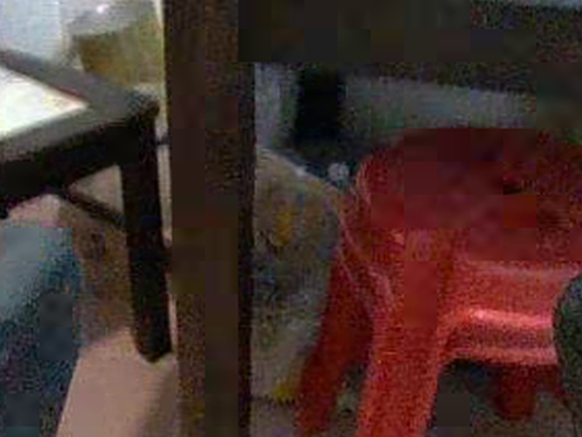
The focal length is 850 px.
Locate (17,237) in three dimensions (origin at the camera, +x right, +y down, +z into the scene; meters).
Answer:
(-0.030, 0.002, 0.093)

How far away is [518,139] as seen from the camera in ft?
2.96

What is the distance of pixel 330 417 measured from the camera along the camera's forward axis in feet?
3.71

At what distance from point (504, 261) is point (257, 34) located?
0.28 m

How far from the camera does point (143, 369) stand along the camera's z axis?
1232mm

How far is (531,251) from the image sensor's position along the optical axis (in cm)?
73.5

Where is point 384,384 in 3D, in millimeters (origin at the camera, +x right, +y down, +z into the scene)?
(86, 154, 784)

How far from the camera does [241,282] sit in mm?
789

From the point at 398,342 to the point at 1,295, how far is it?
2.302 feet

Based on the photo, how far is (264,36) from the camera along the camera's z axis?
25.04 inches

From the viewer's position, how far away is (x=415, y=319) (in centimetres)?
74.7

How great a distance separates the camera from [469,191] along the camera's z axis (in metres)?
0.81

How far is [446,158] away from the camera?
863 mm

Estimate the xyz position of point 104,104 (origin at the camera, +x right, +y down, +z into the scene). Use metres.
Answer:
(-0.230, -0.141, 1.043)
